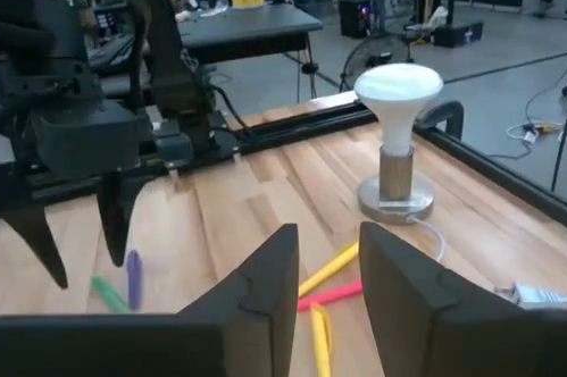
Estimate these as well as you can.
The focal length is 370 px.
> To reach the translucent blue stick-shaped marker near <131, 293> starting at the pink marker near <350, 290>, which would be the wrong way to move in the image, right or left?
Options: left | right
right
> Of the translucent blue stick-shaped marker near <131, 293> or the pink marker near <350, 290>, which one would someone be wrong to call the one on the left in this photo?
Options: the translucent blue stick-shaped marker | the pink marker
the pink marker
